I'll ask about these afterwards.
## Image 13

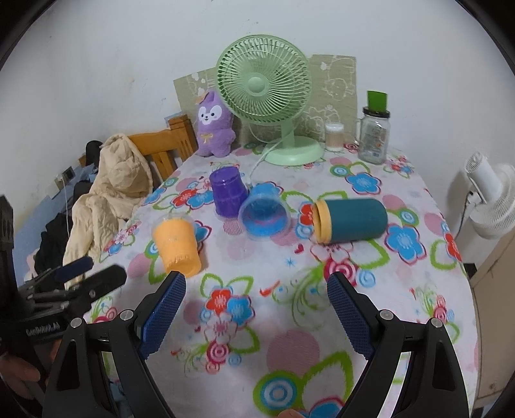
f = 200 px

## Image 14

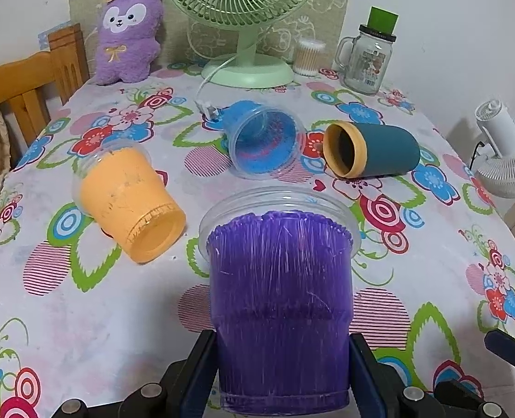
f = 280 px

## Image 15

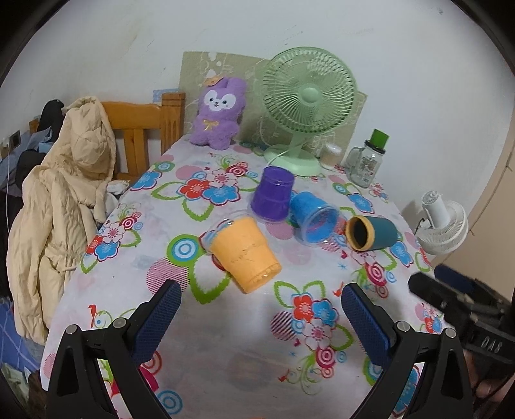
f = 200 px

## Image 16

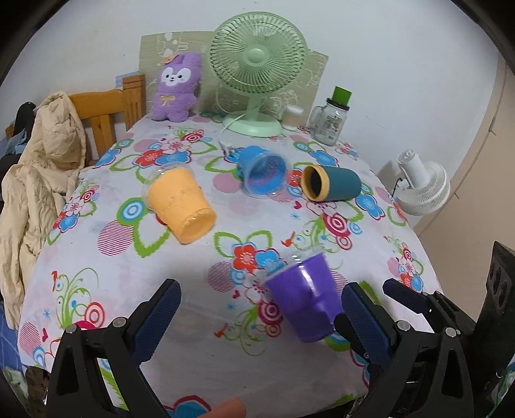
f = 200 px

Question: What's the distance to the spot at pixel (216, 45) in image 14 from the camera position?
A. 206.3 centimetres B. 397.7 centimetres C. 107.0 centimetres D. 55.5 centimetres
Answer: D.

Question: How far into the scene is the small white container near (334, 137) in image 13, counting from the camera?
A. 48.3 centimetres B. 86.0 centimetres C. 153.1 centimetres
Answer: A.

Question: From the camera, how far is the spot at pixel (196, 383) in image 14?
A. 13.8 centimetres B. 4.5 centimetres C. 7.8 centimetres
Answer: C.

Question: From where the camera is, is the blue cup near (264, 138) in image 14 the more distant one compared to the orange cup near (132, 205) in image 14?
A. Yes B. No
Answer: A.

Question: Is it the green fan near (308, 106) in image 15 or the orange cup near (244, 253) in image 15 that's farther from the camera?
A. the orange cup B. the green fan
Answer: B.

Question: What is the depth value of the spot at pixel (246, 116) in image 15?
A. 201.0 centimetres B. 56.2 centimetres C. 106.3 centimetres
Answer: B.

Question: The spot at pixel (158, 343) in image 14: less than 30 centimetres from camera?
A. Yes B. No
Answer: A.

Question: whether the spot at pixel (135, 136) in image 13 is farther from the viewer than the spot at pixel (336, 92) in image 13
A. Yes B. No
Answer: A.

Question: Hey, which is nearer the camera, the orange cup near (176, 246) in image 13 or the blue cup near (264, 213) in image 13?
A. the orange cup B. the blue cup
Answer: A.

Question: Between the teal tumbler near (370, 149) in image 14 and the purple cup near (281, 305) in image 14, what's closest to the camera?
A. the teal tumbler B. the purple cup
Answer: B.

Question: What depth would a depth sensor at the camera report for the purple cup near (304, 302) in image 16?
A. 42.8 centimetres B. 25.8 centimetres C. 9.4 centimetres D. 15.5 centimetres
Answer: D.

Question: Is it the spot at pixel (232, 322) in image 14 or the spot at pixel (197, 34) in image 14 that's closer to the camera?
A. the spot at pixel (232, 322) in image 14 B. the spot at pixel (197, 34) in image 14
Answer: A.

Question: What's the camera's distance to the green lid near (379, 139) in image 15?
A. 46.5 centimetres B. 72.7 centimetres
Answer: A.

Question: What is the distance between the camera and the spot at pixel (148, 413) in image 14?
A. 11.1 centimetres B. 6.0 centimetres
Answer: B.

